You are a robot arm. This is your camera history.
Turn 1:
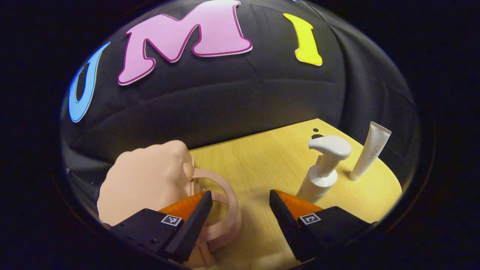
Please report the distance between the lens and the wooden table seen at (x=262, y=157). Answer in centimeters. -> 36.8
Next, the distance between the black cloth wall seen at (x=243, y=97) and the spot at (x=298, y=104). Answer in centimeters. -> 24.1
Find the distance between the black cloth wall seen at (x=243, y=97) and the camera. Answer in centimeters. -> 35.2
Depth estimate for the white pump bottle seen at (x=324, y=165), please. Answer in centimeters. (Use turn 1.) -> 12.8
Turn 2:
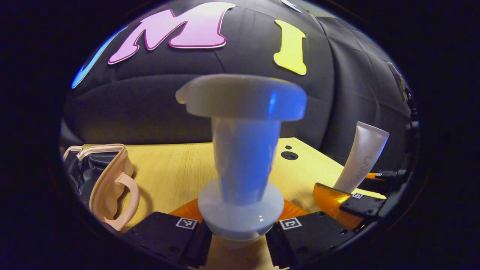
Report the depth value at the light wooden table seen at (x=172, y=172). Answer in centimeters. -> 23.0
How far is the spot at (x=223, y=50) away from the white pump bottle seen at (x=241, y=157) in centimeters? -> 33.4
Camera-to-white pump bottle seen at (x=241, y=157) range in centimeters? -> 5.3
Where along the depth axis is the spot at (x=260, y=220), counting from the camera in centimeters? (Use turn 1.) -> 19.6
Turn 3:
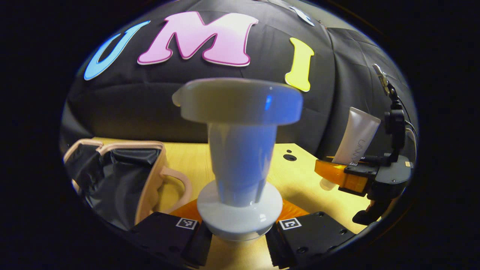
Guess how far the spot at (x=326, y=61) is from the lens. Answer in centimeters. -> 40.4
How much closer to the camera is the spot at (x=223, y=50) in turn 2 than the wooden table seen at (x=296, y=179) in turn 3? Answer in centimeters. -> 7.4
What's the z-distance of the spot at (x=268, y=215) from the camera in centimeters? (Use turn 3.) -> 7.0
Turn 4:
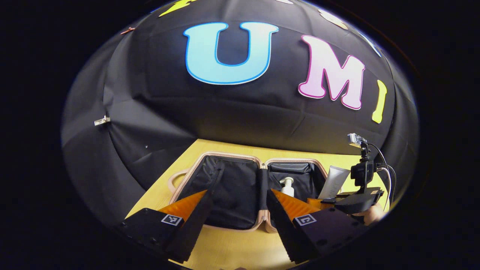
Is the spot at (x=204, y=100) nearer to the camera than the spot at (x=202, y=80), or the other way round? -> spot at (x=202, y=80)
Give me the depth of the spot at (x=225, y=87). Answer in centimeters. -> 38.1
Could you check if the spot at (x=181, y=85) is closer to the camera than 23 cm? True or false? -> False.
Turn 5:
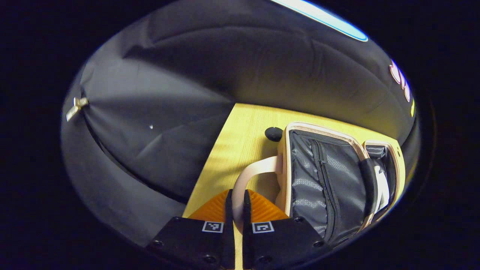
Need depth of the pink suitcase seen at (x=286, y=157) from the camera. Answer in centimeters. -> 17.5
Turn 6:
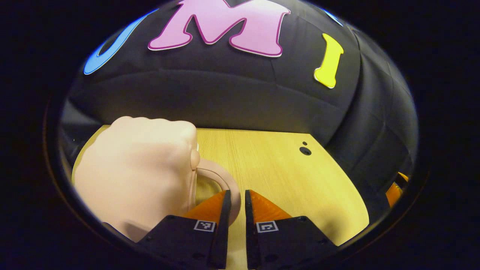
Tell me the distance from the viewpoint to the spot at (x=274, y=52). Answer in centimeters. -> 26.4
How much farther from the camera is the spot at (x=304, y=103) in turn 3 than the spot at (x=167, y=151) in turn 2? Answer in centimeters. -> 18.2
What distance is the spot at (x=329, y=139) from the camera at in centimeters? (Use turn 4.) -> 49.5
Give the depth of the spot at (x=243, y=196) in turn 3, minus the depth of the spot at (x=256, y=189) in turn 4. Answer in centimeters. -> -26.8
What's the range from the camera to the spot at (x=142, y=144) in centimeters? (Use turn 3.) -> 25.7
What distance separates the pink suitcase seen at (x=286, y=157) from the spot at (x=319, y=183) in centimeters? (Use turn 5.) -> 9.0
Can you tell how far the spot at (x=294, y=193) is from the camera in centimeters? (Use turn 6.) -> 27.5
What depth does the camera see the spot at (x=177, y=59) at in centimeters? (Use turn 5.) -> 20.7
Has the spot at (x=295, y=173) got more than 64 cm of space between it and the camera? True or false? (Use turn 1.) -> False.
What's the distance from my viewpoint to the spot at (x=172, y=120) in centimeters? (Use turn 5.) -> 33.6
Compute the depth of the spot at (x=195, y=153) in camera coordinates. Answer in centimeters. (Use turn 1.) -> 42.3
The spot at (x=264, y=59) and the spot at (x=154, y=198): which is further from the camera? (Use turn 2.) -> spot at (x=264, y=59)
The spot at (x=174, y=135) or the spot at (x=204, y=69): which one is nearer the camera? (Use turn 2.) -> spot at (x=204, y=69)
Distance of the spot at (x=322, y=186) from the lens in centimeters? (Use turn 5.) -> 16.2
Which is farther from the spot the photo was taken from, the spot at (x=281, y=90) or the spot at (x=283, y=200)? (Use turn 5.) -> spot at (x=281, y=90)
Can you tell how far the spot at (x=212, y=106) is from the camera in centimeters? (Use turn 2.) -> 4.2
